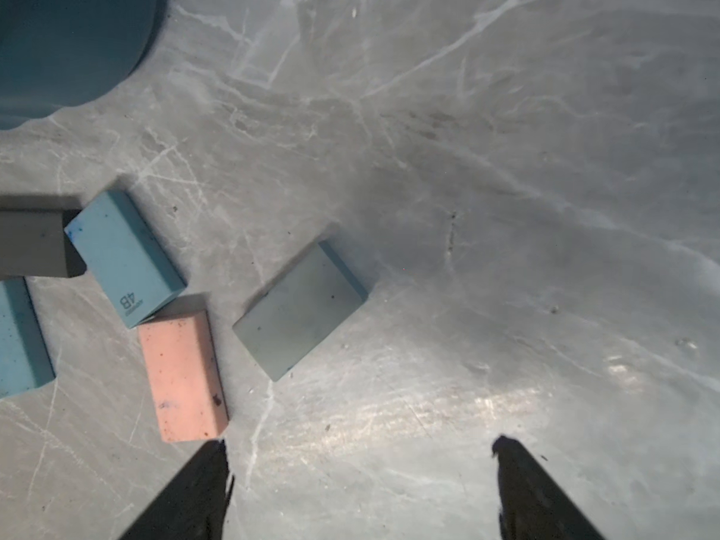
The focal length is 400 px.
Tell me the horizontal and vertical moves to align the end effector with the grey-blue eraser at 114,241. [inches] Number only. Use signs: + is right and down.
Answer:
[-4, -1]
If the gripper moves 4 inches in the direction it points, is it still short of the grey-blue eraser at 114,241, or not?
Answer:
No.
Quick sanity check: is the pink rectangular rubber eraser at 178,338 closer than 5 inches to the end effector tips?
Answer:
Yes.
